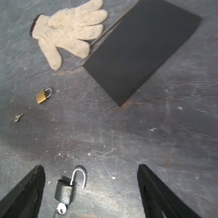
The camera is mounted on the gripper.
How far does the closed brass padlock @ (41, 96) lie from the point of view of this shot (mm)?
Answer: About 258 mm from the camera.
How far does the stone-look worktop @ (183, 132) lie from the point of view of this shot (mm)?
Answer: About 189 mm from the camera.
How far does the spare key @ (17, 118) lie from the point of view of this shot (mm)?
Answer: About 280 mm from the camera.
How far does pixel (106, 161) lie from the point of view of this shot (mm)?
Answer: About 209 mm from the camera.
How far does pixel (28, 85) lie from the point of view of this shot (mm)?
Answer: About 290 mm from the camera.
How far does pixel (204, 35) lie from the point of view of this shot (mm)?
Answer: About 202 mm from the camera.
